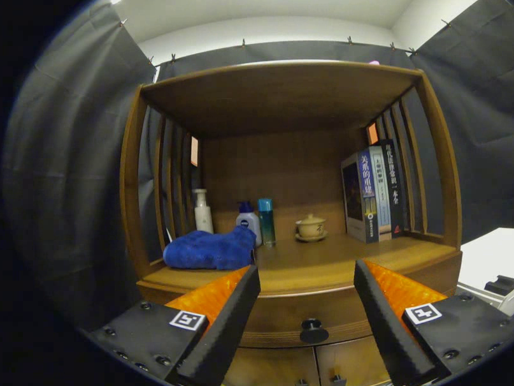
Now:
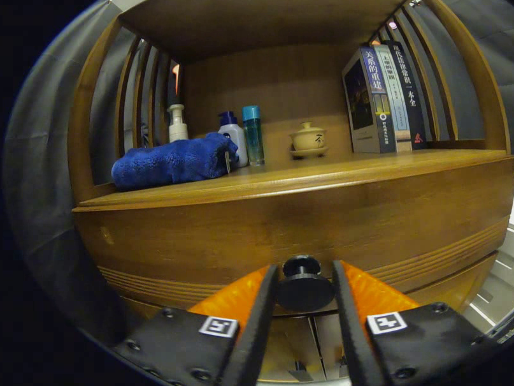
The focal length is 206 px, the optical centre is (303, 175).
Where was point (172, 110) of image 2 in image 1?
[197, 194]
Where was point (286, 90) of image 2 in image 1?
[292, 177]
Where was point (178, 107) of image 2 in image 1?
[202, 191]
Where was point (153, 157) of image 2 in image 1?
[202, 253]
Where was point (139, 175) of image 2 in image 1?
[189, 262]
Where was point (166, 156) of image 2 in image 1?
[213, 255]
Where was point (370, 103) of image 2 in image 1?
[361, 204]
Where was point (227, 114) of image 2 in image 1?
[244, 203]
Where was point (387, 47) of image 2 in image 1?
[380, 148]
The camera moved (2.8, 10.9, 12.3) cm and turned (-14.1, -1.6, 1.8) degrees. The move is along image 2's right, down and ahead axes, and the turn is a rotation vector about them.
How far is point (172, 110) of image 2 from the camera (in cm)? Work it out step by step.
Match in image 1: (197, 194)
Lens distortion: too large to triangulate
Depth ≈ 39.0 cm
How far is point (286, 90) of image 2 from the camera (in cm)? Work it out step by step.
Match in image 1: (292, 177)
Lens distortion: too large to triangulate
Depth ≈ 49.6 cm
